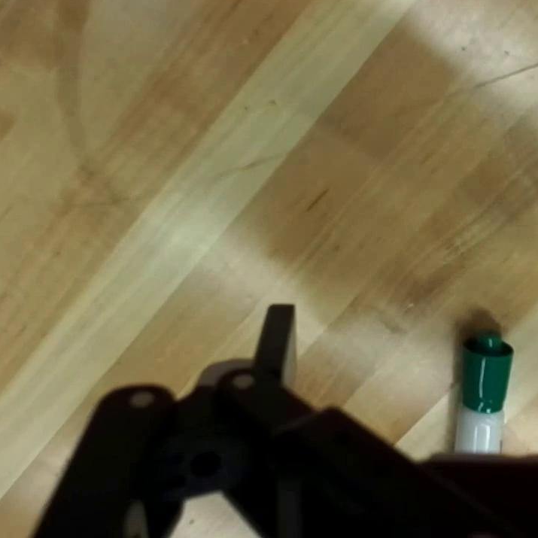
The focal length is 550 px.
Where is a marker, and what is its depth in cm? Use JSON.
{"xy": [488, 352], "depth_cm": 20.1}
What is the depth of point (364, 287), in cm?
20.9
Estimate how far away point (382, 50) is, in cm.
18.8
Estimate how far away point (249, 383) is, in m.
0.113
